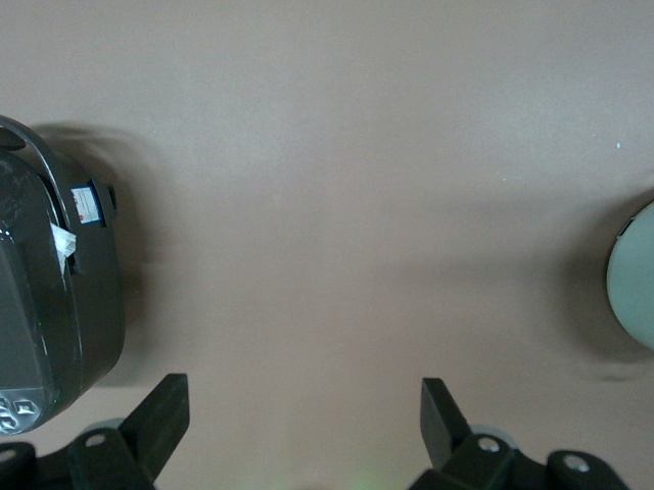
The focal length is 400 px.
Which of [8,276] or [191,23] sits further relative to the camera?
[191,23]

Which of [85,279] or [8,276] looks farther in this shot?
[85,279]

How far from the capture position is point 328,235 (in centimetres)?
57.9

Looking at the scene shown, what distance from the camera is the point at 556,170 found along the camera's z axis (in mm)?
545

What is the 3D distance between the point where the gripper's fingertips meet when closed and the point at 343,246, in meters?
0.423

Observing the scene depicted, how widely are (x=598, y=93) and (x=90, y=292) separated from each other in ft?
2.347

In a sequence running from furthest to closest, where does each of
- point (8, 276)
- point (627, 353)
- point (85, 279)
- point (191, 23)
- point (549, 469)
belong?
point (627, 353) → point (191, 23) → point (85, 279) → point (8, 276) → point (549, 469)

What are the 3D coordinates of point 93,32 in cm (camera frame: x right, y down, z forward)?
(-32.7, -30.0, 54.2)

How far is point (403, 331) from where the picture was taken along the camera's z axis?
1.970 ft

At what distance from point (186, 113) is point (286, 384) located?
434mm

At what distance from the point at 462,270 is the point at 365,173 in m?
0.200

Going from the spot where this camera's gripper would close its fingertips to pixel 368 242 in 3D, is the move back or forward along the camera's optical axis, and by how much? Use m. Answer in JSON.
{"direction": "forward", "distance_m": 0.413}

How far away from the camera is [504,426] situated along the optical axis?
0.621 meters

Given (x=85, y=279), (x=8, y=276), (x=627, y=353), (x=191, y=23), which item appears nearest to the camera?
(x=8, y=276)

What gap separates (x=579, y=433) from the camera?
615 millimetres

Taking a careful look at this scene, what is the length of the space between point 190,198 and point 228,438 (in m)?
0.398

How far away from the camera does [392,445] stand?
638 millimetres

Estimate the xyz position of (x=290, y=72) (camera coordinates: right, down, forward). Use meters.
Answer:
(-0.054, -0.241, 0.539)

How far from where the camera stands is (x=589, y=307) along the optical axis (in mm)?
578

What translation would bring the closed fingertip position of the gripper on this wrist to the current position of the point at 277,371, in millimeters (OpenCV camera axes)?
(-73, 130, 461)

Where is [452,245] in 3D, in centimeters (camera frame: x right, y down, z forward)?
(17.6, -0.6, 57.2)

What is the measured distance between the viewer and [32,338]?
0.440 metres

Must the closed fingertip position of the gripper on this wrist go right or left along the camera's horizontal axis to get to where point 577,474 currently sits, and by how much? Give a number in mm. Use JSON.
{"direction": "right", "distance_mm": 69}

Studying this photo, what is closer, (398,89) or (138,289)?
(398,89)

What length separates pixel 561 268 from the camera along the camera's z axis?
0.570 m

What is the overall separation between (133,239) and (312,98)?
33.8 cm

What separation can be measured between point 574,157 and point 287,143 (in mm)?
398
